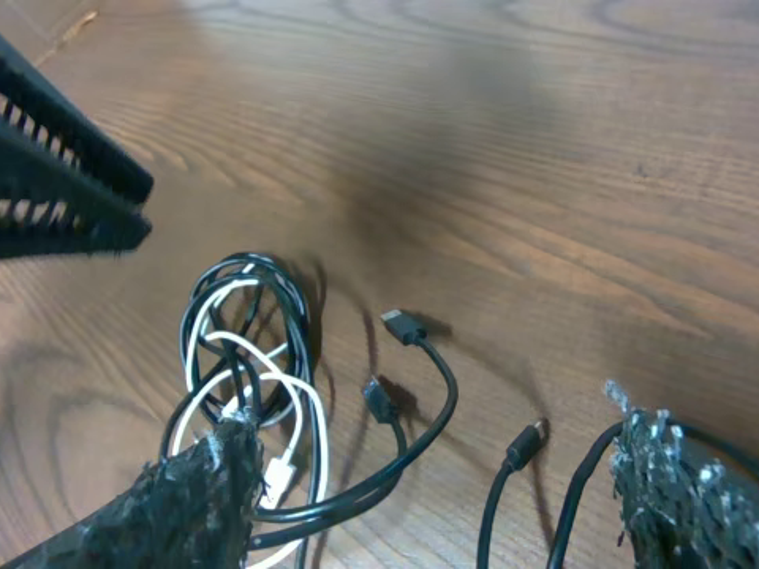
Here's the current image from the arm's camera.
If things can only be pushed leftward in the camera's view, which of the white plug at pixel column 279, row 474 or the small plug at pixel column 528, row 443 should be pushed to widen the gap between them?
The white plug.
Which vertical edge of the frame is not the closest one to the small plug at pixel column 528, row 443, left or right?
Left.
